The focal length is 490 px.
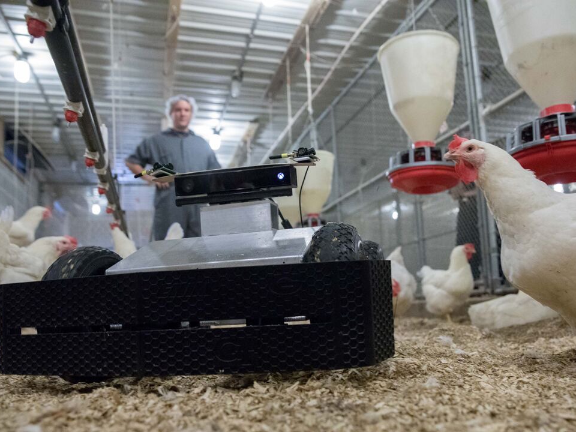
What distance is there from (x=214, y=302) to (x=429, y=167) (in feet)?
5.73

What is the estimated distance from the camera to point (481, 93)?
3659 millimetres

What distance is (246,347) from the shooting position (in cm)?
126

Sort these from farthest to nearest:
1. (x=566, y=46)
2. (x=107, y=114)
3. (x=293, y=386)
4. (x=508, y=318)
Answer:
(x=107, y=114), (x=508, y=318), (x=566, y=46), (x=293, y=386)

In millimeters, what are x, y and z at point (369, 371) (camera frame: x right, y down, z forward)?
(240, 459, 1438)

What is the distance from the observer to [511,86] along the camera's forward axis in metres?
3.99

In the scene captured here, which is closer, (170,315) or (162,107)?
(170,315)

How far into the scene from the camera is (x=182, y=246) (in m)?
1.53

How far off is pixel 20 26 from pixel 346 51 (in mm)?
3637

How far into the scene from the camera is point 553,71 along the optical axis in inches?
79.2

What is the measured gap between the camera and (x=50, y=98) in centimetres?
760

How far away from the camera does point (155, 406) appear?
1.15 m

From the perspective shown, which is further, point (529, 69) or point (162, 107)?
point (162, 107)

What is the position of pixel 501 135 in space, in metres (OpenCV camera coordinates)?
(1.74, -0.66, 3.91)

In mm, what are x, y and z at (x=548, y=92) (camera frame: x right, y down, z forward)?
(1132, -540, 2075)

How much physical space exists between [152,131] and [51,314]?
8.10 metres

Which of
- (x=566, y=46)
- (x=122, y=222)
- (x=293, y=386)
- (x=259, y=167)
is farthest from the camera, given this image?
(x=122, y=222)

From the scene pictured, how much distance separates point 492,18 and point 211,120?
6493 millimetres

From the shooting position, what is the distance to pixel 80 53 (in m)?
2.08

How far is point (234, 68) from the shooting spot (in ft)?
21.8

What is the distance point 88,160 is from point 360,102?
13.4 ft

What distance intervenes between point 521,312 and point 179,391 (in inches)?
92.5

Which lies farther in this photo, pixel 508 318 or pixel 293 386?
pixel 508 318
